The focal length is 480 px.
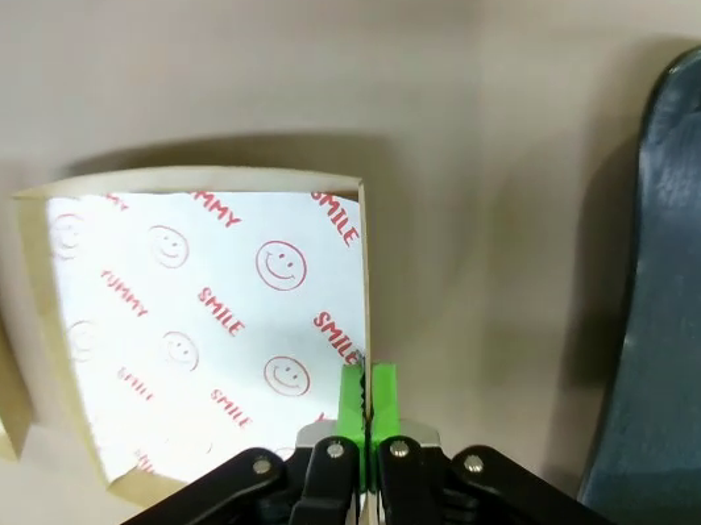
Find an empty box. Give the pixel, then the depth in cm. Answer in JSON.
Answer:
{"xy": [202, 183], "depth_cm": 14.2}

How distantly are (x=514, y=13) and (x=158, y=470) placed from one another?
23.0 centimetres

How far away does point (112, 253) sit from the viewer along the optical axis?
0.524 feet

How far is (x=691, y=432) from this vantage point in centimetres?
15.8

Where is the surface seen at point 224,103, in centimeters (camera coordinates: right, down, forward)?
(-4.2, -5.3, 15.0)

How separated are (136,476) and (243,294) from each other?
0.405 ft

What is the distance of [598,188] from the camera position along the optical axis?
0.140 metres

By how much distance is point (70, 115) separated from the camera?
6.23 inches

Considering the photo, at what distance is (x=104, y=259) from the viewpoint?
0.529 feet

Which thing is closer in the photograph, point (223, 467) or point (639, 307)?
point (223, 467)

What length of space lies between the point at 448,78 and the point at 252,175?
2.60 inches

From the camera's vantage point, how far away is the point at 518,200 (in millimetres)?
146

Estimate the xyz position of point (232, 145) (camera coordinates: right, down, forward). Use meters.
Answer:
(-0.039, -0.039, 0.154)

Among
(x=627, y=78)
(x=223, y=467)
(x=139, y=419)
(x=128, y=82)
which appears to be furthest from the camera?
(x=139, y=419)

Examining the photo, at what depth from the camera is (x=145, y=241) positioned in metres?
0.155

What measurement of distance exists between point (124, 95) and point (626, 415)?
0.225m

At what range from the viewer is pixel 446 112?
14.1 centimetres

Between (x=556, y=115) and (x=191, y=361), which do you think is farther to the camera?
(x=191, y=361)
